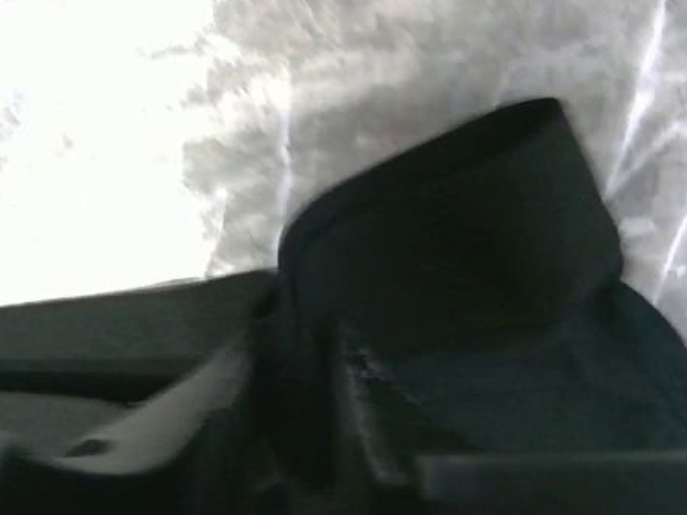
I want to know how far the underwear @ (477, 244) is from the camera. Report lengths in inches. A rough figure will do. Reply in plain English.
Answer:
I'd estimate 5 in.
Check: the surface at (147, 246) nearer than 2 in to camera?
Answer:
no
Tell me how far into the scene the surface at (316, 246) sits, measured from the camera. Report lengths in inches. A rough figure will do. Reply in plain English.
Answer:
Estimated at 5 in.
